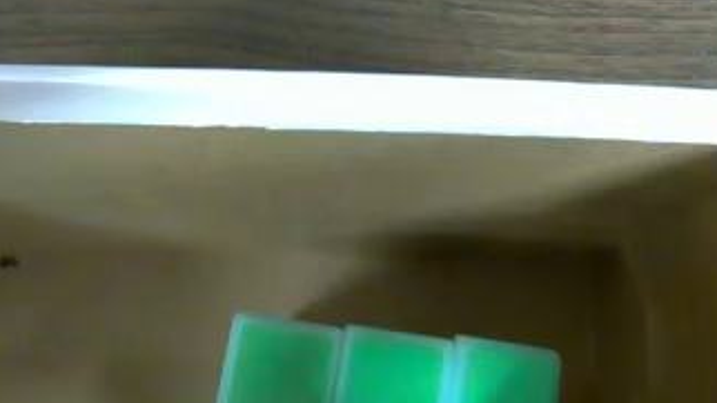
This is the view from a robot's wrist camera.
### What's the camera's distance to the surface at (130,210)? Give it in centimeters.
14.0

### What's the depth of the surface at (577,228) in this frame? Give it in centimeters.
14.7

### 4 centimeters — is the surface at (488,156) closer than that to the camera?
No

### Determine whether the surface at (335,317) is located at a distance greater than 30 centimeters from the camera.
No

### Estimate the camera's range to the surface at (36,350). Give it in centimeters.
17.9

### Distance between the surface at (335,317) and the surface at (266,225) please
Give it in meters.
0.036

